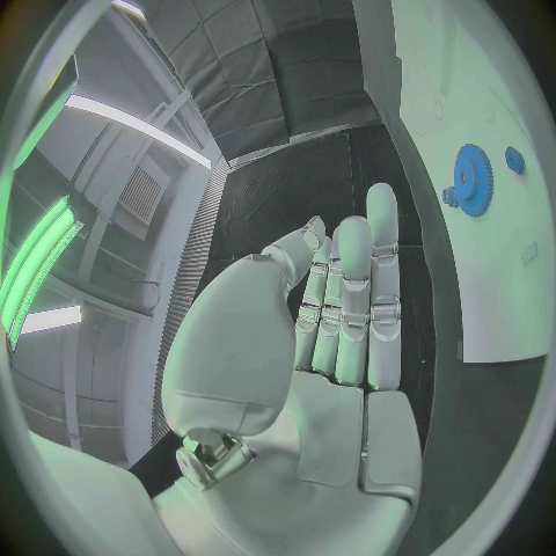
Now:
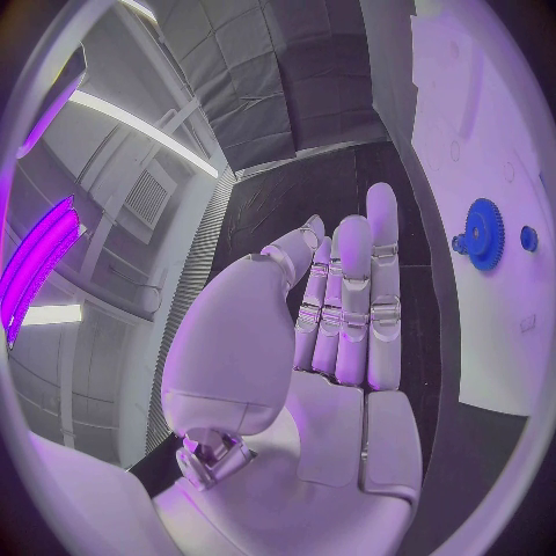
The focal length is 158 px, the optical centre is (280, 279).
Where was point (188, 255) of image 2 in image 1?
[184, 247]
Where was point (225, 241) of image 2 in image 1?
[221, 231]
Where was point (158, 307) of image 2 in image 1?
[157, 302]
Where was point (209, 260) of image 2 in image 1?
[205, 250]
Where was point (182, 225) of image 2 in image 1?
[177, 218]
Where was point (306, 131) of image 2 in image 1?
[299, 116]
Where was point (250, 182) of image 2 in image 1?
[244, 170]
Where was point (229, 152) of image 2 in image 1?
[222, 141]
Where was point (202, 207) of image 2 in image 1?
[196, 199]
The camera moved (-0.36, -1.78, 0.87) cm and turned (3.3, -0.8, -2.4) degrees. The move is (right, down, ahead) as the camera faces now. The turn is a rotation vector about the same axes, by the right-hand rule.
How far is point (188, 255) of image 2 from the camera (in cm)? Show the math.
Match in image 1: (184, 247)
Lens distortion: too large to triangulate
Depth ≈ 143.9 cm
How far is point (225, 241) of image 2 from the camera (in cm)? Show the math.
Match in image 1: (221, 231)
Lens distortion: too large to triangulate
Depth ≈ 121.8 cm
